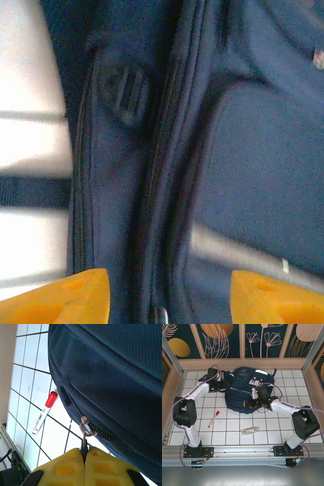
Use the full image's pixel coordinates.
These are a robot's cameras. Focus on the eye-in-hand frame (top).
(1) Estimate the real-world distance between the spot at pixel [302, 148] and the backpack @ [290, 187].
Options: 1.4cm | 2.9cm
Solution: 2.9cm
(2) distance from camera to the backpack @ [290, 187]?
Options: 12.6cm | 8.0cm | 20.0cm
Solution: 20.0cm
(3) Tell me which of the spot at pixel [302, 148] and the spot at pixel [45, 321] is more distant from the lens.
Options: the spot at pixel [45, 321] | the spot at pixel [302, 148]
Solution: the spot at pixel [302, 148]
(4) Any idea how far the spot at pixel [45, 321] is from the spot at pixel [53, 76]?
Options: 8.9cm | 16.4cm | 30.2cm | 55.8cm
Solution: 16.4cm
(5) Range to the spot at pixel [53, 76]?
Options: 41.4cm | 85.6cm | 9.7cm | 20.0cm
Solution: 20.0cm
